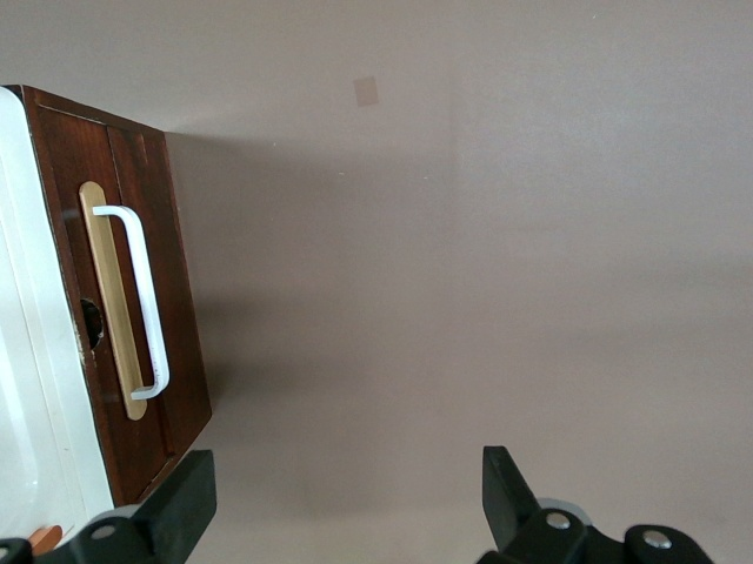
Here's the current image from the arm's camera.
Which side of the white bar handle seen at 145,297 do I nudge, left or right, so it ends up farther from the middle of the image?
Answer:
right
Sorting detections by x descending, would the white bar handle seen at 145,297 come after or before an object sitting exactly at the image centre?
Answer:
after
